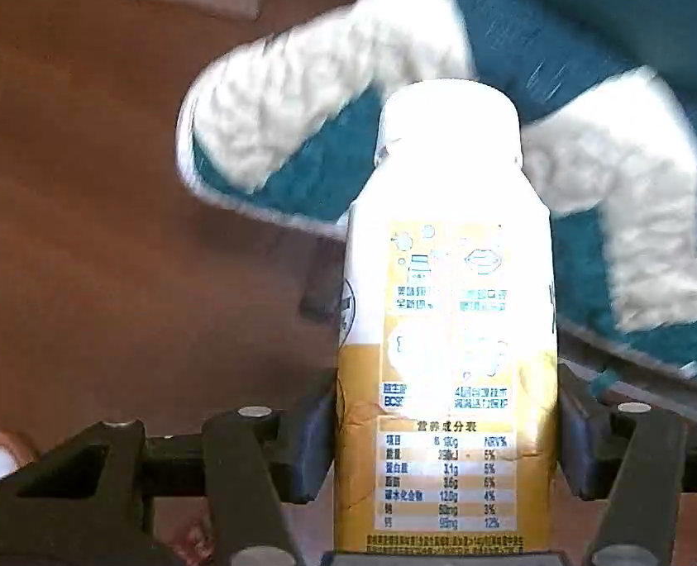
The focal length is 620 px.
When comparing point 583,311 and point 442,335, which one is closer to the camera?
point 442,335

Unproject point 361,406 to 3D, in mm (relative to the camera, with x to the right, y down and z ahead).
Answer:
(2, 25, 126)

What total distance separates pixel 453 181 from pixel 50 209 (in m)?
0.627

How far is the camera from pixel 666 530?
0.062m

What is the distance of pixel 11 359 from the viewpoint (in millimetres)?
565

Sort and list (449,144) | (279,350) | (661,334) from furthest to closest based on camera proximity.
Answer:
(279,350)
(661,334)
(449,144)

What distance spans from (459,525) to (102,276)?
1.904 ft

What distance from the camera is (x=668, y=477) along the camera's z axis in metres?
0.075

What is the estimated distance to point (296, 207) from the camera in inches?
16.56

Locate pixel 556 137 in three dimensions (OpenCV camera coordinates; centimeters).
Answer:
(10.8, -7.6, 30.5)

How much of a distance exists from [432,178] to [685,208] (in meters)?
0.237

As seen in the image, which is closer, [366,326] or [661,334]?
[366,326]

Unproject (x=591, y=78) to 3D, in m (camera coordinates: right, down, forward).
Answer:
(0.127, -0.108, 0.297)

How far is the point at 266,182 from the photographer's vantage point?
397 millimetres

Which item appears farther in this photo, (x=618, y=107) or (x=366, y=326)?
(x=618, y=107)

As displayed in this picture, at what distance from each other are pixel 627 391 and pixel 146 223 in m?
0.523

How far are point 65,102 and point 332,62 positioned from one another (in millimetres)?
540

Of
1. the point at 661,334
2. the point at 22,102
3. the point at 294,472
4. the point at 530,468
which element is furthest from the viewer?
the point at 22,102

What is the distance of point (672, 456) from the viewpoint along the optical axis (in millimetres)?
80

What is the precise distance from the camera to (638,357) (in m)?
0.443

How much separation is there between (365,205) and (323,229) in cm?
30.1

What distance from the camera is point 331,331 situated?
635 millimetres

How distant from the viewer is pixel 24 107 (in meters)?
0.695
